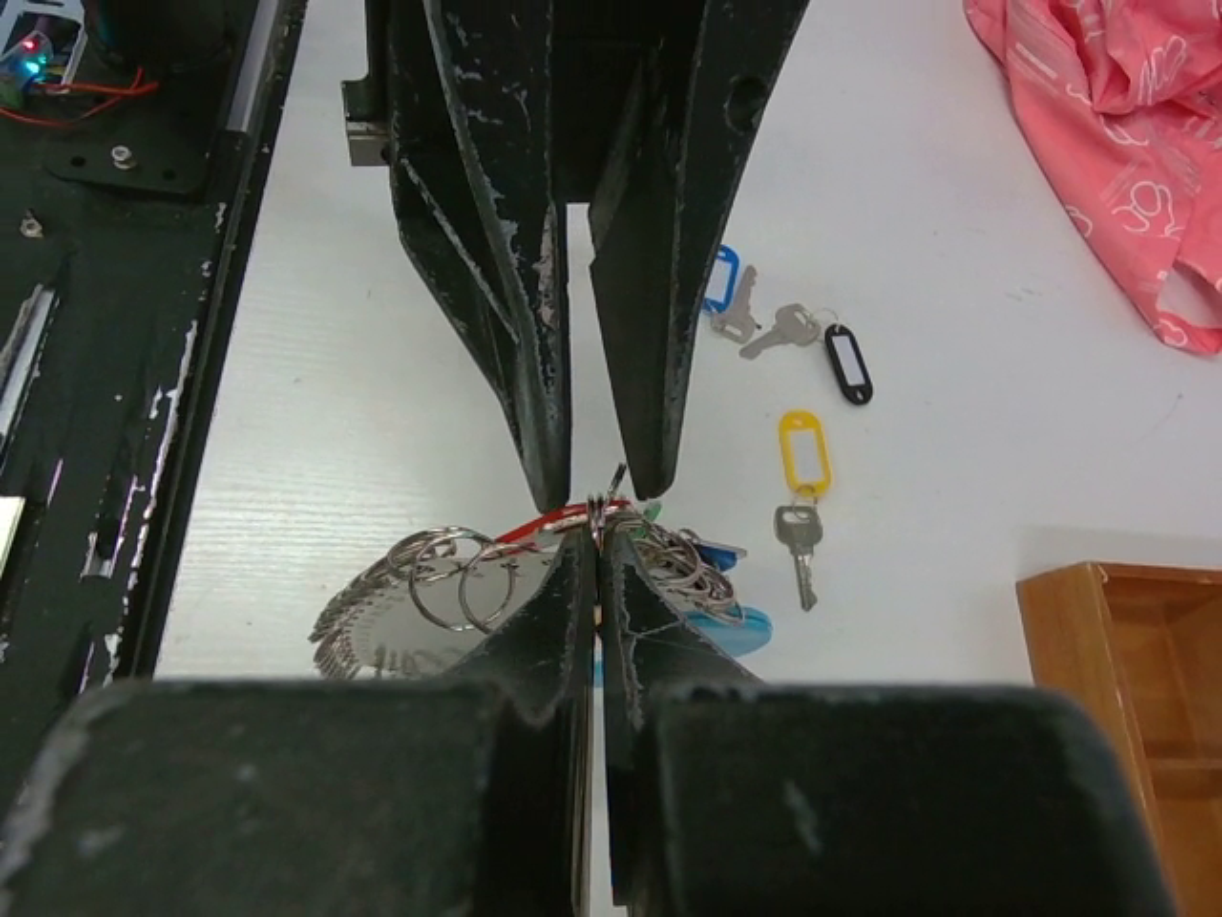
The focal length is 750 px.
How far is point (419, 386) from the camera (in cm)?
35.8
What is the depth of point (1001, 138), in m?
0.518
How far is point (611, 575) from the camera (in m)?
0.115
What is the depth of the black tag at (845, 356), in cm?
42.1
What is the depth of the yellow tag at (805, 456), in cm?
40.9
